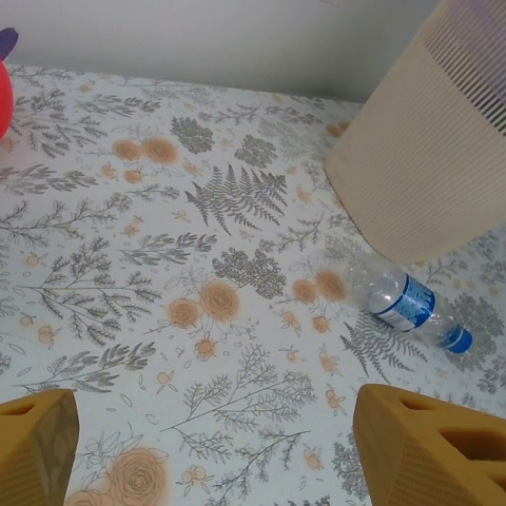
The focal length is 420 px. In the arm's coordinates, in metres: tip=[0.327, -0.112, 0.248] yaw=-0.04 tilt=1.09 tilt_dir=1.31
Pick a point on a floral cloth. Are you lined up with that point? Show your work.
Floral cloth: at (135, 255)
Spot straight below the gripper: (82, 493)
Gap right in the picture ~ 0.018 m
Gap up in the picture ~ 0.199 m
Picture right, in the arm's axes = (cos(yaw), sin(yaw)) = (cos(-0.04), sin(-0.04)) = (0.999, -0.040)
Picture up, in the arm's axes = (-sin(yaw), cos(yaw)) = (0.040, 0.999)
Move = gap right * picture right + gap up * picture up = 0.018 * (0.999, -0.040) + 0.199 * (0.040, 0.999) = (0.026, 0.198) m
Goal = tip + move = (0.327, -0.112) + (0.026, 0.198) = (0.353, 0.086) m
Distance to move = sqrt(0.026**2 + 0.198**2) = 0.200 m
Lined up (within 0.02 m)? 0.200 >= 0.02, so no
